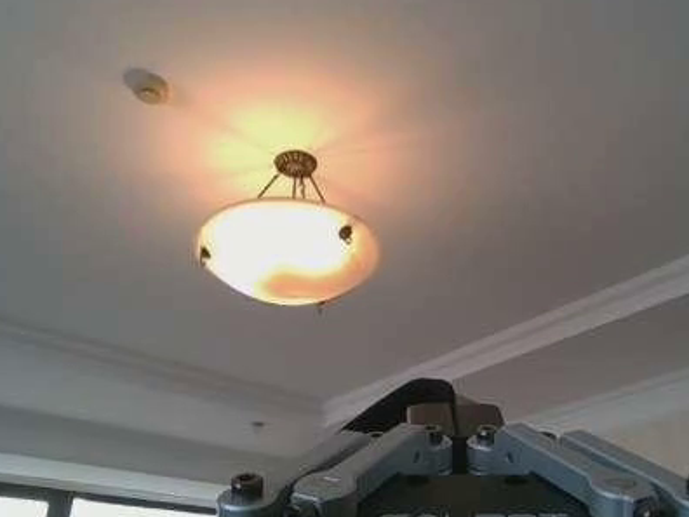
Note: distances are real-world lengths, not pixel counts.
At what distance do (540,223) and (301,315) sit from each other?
4.139 feet

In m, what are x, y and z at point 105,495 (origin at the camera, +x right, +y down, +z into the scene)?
(-1.792, 1.791, 5.346)

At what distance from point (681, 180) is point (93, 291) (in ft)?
8.15

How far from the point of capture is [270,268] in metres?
2.13

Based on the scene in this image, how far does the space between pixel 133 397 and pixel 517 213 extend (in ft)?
8.37

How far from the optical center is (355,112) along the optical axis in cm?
210.8

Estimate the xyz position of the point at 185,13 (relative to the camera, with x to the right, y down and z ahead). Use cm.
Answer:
(-40.9, -63.8, 181.9)

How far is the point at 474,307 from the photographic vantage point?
10.519 feet

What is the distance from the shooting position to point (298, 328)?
11.302ft

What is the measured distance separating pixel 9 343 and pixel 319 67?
92.53 inches

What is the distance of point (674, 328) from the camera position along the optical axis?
3126 millimetres

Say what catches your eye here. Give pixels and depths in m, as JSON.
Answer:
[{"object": "lit ceiling lamp", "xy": [287, 249], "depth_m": 2.060}]

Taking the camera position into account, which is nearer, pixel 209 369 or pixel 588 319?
pixel 588 319

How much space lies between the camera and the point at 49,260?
290.2 cm

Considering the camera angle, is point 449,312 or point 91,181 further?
point 449,312

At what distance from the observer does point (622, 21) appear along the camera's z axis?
176.1 cm

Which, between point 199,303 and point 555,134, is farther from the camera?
point 199,303

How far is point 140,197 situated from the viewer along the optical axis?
2526 millimetres
